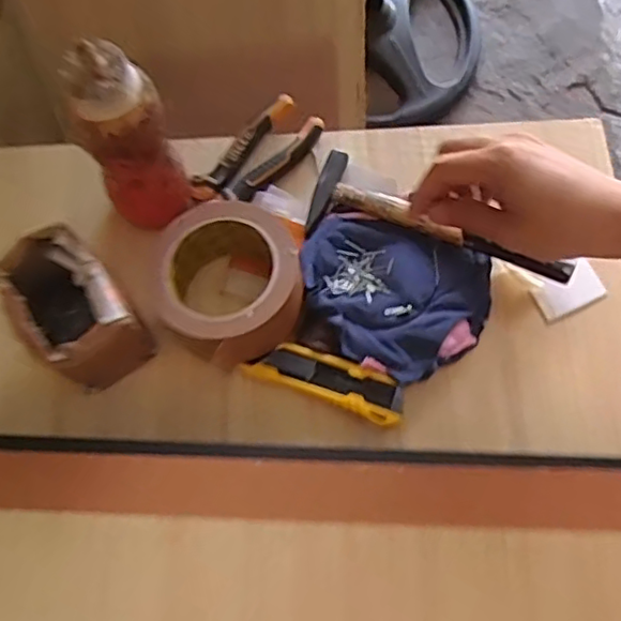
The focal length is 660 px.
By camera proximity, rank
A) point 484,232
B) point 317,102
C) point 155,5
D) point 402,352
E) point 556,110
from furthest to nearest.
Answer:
1. point 556,110
2. point 317,102
3. point 155,5
4. point 402,352
5. point 484,232

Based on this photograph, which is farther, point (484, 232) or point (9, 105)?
point (9, 105)

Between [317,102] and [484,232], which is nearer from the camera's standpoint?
[484,232]

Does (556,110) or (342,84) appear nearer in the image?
(342,84)

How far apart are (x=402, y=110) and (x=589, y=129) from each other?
34.65 inches

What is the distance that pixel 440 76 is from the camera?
1.433 metres

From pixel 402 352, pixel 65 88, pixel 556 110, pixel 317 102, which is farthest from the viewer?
pixel 556 110

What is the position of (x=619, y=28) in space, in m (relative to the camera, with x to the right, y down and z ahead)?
(0.684, -0.625, 1.462)

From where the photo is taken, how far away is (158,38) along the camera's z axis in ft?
3.330

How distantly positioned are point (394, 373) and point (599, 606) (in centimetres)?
19.7

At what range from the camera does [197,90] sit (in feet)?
3.505

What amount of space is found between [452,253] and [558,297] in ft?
0.291

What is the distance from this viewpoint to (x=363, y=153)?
0.548 metres

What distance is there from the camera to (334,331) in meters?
0.491

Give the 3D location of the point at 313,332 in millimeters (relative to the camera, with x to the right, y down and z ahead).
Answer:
(2, 16, 493)

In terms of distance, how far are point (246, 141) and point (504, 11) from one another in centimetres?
119.5

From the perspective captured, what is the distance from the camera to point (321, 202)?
1.716 ft

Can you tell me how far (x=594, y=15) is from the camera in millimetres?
1473

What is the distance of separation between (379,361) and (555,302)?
0.486 feet

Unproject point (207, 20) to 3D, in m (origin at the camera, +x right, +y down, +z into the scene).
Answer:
(-0.157, -0.440, 1.002)

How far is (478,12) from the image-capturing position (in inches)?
58.29

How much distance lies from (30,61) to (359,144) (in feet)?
2.277

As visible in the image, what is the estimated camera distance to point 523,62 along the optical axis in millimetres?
1443
